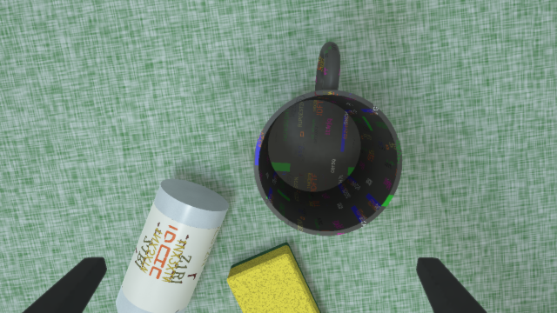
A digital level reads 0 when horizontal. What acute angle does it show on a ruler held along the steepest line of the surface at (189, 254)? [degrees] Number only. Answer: 33
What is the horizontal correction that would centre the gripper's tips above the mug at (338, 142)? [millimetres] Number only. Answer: 40
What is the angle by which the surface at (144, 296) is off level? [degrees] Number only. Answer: 7
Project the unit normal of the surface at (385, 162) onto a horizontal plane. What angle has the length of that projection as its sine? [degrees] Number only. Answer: 89
